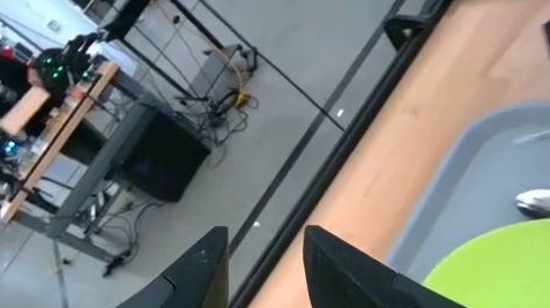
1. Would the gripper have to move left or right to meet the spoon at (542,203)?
right
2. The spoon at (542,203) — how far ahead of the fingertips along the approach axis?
0.229 m
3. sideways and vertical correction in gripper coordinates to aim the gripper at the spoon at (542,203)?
0.281 m right, 0.084 m down
